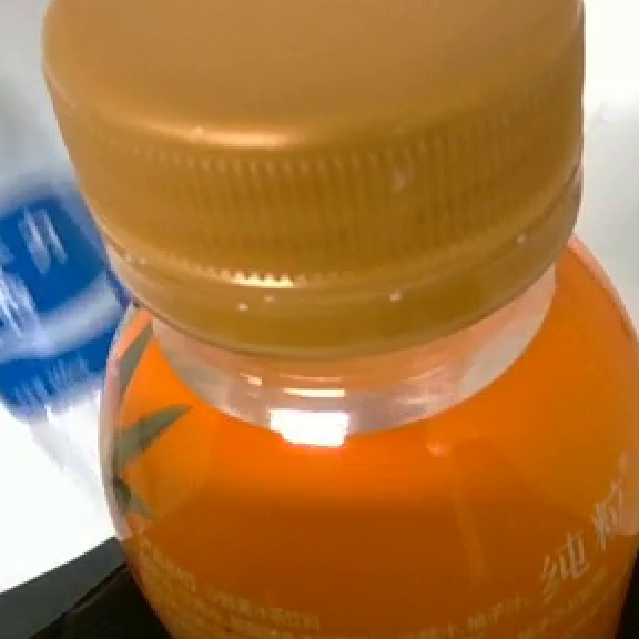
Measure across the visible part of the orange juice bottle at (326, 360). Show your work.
Actual span ≈ 5.6 cm
Edges: (108, 393), (624, 317)
Apparent span = sqrt((624 - 108)^2 + (393 - 317)^2) = 522 px
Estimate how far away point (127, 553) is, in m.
0.094
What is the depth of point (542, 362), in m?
0.084
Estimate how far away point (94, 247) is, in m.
0.324
